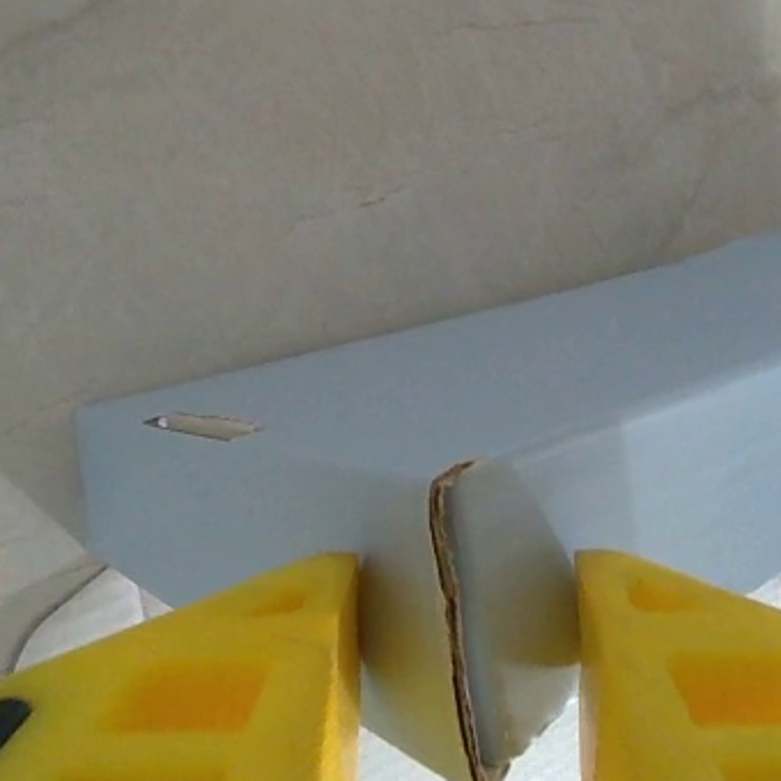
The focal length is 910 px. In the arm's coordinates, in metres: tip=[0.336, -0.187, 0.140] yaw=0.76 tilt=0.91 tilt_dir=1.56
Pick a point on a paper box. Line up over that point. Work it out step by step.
Paper box: at (710, 414)
Spot straight below the gripper: (463, 603)
Error right in the image ≈ 0.031 m
Error up in the image ≈ 0.018 m
Image right, in the arm's axes = (cos(yaw), sin(yaw)) = (cos(0.76), sin(0.76)) = (0.725, 0.689)
Image up, in the arm's axes = (-sin(yaw), cos(yaw)) = (-0.689, 0.725)
Move = error right × image right + error up × image up = 0.031 × (0.725, 0.689) + 0.018 × (-0.689, 0.725) = (0.010, 0.034) m
Target = tip + move = (0.336, -0.187) + (0.010, 0.034) = (0.346, -0.153) m
Length of the move = √(0.010² + 0.034²) = 0.035 m
Lined up already (within 0.02 m)? 0.035 ≥ 0.02, so no
